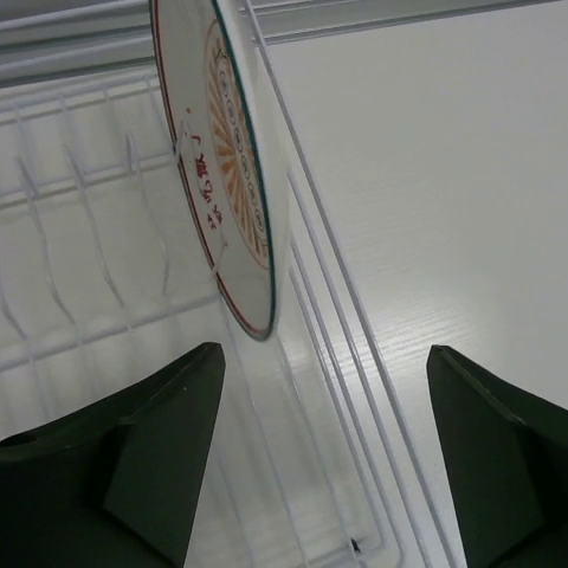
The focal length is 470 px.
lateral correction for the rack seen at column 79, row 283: Left.
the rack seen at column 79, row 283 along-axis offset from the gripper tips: 13.6 cm.
